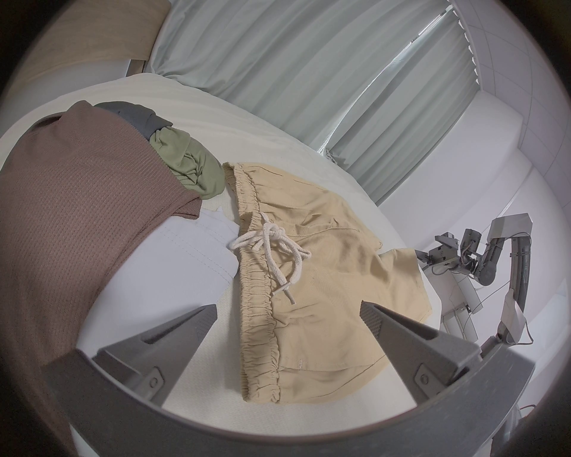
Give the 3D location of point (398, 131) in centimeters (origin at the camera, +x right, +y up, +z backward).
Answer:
(116.2, 100.4, -119.3)

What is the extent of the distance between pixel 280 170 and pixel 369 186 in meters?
1.730

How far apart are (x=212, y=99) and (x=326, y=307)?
1.006 metres

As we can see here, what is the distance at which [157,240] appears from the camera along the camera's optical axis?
9.6 cm

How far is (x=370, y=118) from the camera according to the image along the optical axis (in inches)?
41.19

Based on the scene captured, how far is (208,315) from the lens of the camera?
8.2 centimetres

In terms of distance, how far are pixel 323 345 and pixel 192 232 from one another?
0.571ft

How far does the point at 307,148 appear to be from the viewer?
105.3 centimetres

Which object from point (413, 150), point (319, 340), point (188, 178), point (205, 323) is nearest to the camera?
point (205, 323)

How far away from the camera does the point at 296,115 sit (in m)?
0.990

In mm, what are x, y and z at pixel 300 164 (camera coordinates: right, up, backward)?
(56, 242, -554)

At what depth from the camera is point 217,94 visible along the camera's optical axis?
736mm

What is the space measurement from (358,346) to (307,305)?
0.347ft

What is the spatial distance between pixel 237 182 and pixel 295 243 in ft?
0.395

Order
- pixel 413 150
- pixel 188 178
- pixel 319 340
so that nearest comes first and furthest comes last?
pixel 319 340
pixel 188 178
pixel 413 150

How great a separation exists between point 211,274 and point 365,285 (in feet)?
0.905

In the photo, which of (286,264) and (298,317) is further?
(286,264)

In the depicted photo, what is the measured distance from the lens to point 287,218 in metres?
0.237

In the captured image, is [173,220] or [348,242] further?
[348,242]

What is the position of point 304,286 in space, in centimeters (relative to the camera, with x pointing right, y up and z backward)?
(2.3, -6.9, -17.8)

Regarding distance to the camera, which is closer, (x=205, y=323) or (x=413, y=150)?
(x=205, y=323)

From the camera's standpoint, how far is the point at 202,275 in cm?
11.3

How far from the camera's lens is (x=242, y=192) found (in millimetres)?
209
